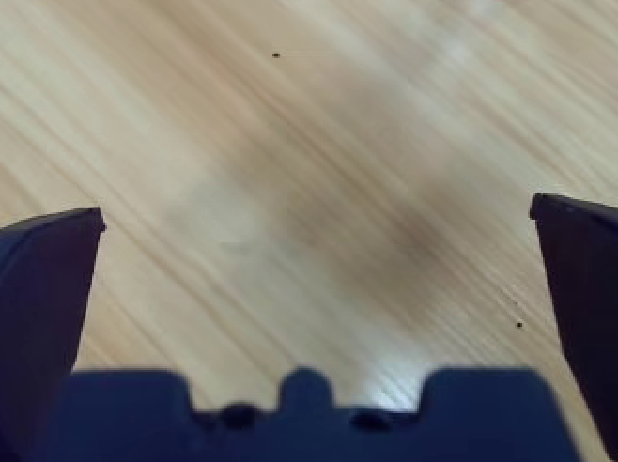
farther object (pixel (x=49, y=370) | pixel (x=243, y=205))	pixel (x=243, y=205)
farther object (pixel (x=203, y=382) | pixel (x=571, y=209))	pixel (x=203, y=382)
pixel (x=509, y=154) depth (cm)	25
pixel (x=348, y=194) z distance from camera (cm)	25
